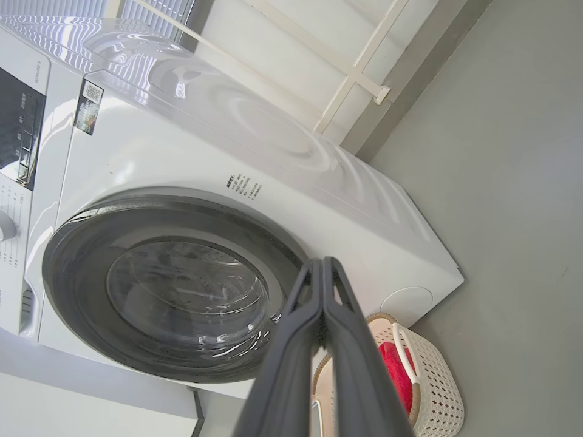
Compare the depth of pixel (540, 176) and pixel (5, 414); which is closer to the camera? Pixel (540, 176).
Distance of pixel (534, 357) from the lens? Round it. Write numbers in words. Forty-one centimetres.
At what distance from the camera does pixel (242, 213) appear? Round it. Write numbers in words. Forty-six centimetres.
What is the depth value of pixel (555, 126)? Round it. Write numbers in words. Fifty-six centimetres.
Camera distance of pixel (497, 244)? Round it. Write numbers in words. Fifty-six centimetres.
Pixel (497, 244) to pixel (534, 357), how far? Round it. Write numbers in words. Twenty-three centimetres.
